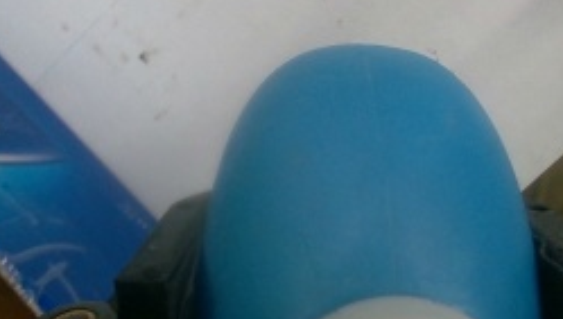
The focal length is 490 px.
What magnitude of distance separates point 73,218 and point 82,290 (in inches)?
2.15

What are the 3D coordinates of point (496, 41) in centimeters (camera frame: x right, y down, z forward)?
(15.3, -8.4, 34.7)

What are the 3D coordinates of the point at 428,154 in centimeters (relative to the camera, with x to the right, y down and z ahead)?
(2.5, -0.1, 8.1)

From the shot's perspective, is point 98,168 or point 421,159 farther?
point 98,168

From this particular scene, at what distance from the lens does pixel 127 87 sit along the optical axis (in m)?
0.357

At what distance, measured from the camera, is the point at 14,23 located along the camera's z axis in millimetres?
357

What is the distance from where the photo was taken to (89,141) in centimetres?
36.1

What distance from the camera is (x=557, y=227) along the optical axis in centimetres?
8.7

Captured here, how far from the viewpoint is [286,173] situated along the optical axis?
0.266 feet

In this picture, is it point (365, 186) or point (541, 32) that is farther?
point (541, 32)

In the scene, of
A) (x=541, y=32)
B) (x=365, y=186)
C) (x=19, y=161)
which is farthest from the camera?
(x=541, y=32)

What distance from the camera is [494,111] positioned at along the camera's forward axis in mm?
350

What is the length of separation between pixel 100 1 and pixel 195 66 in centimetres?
7.9

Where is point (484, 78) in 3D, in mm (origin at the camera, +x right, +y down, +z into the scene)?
(147, -58, 349)

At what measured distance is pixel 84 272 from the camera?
9.48 inches

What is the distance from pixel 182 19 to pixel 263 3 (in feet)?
0.190

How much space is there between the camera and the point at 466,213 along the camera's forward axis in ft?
0.255

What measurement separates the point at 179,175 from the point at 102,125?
0.065 metres

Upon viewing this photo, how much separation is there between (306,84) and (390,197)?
0.095ft

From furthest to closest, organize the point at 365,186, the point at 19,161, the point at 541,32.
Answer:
the point at 541,32, the point at 19,161, the point at 365,186

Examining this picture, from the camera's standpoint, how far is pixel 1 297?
319 mm

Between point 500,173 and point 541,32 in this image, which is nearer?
point 500,173

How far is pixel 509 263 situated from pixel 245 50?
11.68 inches
